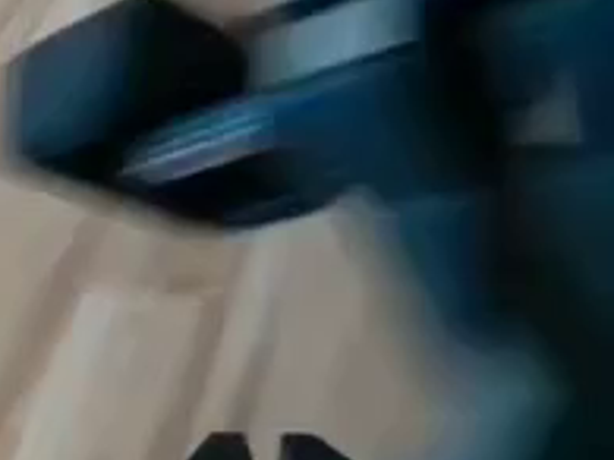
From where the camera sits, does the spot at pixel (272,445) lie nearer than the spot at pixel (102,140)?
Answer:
no
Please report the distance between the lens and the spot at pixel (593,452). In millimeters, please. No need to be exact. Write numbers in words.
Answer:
one hundred twenty-three millimetres
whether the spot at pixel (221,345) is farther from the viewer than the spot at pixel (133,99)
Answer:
yes
